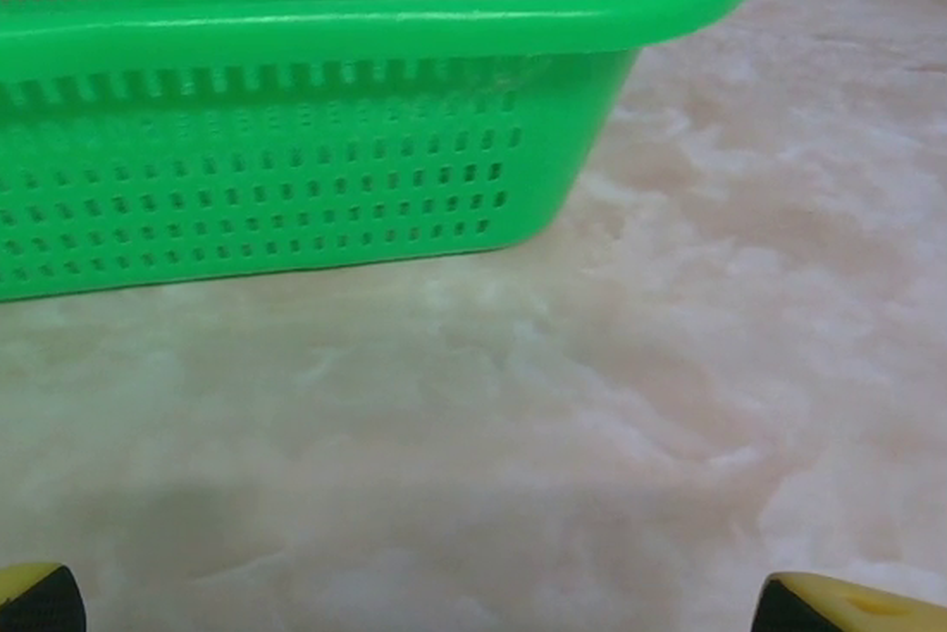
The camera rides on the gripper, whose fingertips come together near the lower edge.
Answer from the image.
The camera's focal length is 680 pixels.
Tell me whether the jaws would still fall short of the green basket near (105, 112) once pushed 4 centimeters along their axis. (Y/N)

Y

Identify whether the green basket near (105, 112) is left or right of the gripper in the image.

left

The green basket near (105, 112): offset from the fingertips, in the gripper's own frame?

left by 7.1 centimeters / up by 5.4 centimeters / forward by 9.2 centimeters

